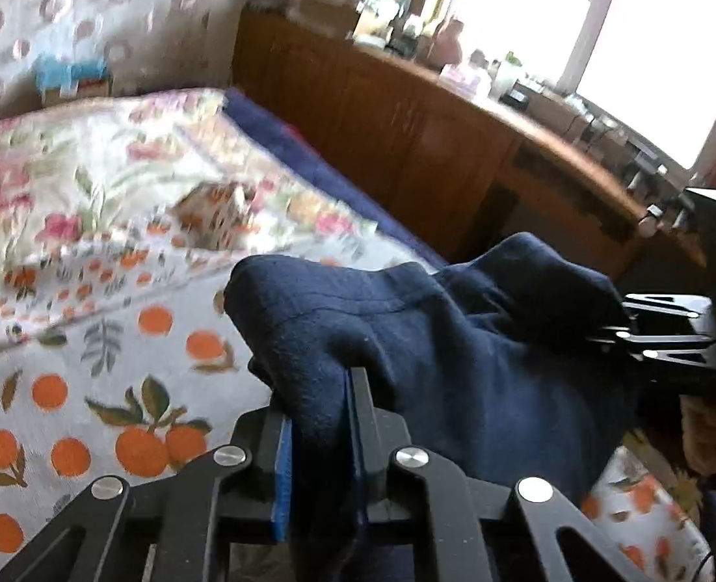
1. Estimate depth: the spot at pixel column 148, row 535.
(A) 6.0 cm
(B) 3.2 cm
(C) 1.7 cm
A
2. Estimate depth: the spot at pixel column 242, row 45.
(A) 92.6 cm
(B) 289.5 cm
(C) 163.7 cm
C
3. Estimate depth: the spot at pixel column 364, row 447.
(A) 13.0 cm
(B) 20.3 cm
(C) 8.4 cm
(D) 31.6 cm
C
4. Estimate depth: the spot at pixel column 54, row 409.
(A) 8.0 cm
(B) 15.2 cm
B
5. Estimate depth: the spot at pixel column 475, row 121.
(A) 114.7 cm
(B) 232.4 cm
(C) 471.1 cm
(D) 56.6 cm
A
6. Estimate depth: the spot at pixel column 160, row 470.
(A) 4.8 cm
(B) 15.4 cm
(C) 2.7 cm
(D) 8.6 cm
B
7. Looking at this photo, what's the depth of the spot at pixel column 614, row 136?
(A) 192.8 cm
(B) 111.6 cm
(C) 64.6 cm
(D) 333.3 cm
B
